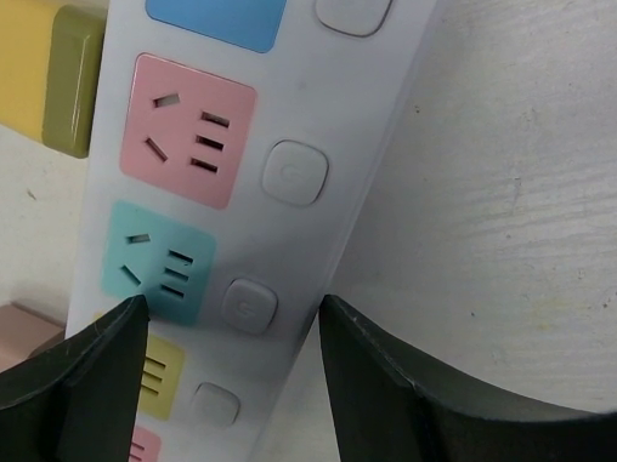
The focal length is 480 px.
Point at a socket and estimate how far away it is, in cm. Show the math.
Pixel: (188, 120)
Edge pixels: (165, 189), (201, 72)
Size in the image = √((201 − 165)² + (189 − 72)²) = 122 px
True size ≈ 3.3 cm
Depth = focal length × true size ÷ size in the image = 480 × 3.3 ÷ 122 = 13.0 cm
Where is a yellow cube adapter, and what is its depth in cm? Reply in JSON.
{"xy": [35, 43], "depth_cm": 13.0}
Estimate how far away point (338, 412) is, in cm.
12.3
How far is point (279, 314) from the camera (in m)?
0.141
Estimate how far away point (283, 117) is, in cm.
11.9
